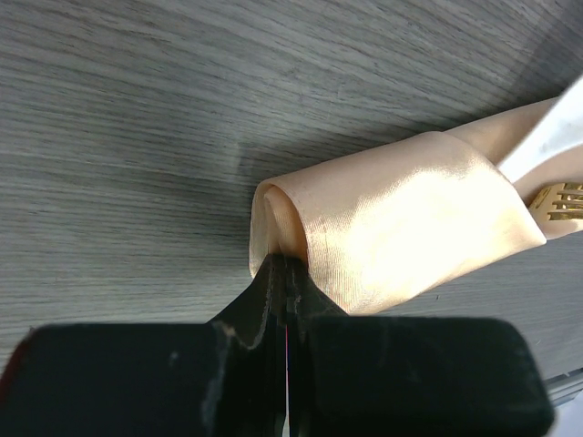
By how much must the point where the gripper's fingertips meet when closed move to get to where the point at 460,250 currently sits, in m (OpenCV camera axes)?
(0.081, -0.004, 0.015)

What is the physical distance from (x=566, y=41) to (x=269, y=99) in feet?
0.476

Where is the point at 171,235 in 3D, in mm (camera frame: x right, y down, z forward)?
(-43, 5, 126)

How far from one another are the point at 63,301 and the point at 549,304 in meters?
0.400

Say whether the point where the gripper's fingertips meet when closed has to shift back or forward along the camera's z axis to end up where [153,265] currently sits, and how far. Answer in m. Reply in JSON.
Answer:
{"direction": "back", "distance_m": 0.020}

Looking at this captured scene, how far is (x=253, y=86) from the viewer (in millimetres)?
111

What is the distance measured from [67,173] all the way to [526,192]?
21.6cm

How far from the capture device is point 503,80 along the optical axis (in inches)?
6.15

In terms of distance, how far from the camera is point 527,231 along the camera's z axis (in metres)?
0.176

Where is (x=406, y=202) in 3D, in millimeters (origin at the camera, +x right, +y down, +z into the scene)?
(44, -7, 138)

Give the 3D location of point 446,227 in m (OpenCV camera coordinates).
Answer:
(0.066, 0.003, 0.154)

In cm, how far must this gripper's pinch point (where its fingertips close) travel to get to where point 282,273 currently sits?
2.9

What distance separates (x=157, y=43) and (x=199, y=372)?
0.091m

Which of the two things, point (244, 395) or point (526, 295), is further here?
point (526, 295)

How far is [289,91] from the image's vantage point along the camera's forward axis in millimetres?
117

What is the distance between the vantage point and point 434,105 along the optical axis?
147 mm

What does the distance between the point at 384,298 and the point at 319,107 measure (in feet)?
0.272

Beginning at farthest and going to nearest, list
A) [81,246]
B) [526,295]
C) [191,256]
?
[526,295], [191,256], [81,246]

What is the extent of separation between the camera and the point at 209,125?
0.111 metres

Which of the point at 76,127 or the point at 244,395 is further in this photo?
the point at 76,127

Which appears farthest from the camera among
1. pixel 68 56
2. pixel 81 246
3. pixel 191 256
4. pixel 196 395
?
pixel 191 256

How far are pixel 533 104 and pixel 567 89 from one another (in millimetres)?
14

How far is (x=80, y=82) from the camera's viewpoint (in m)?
0.091

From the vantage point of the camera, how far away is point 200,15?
9.5 cm

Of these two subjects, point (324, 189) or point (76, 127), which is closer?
point (76, 127)

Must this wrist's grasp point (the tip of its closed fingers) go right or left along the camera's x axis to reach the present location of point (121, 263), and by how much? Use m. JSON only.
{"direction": "left", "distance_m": 0.056}

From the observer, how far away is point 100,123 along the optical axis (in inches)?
3.86
